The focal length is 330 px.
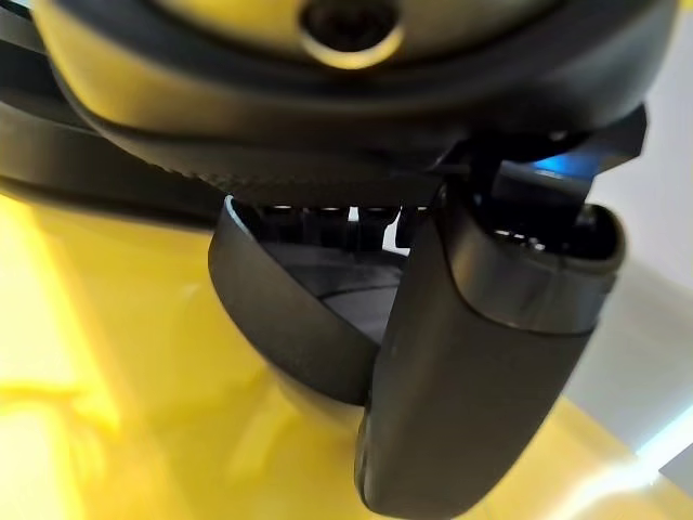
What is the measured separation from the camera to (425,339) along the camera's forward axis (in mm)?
68

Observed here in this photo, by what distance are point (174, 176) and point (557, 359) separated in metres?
0.18

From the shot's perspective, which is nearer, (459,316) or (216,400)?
(459,316)

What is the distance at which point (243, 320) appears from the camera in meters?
0.12

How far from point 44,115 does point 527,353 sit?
0.21 m

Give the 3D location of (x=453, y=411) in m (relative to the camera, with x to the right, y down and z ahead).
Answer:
(0.020, 0.030, 0.071)

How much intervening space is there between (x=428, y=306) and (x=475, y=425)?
0.099 feet

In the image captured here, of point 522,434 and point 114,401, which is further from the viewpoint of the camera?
point 114,401

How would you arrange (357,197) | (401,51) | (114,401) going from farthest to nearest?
(114,401), (357,197), (401,51)

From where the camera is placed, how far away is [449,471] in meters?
0.08

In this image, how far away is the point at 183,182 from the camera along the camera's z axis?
6.64 inches

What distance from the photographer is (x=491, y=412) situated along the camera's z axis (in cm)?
7.0

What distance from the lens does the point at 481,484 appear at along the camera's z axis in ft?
0.27

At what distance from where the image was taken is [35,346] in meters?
0.11

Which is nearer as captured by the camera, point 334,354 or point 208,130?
point 208,130

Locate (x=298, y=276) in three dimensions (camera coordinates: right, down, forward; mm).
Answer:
(-21, 1, 110)

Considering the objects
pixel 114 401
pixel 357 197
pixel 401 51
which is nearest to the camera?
pixel 401 51

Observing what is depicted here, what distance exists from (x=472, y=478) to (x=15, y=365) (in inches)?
5.38

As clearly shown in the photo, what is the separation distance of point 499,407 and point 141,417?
10.7 centimetres

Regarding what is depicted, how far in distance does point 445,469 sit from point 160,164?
0.294 feet

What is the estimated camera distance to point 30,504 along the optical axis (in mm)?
76

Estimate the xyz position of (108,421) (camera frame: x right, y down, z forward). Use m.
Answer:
(-0.077, 0.045, 0.099)

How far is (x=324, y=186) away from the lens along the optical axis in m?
0.07
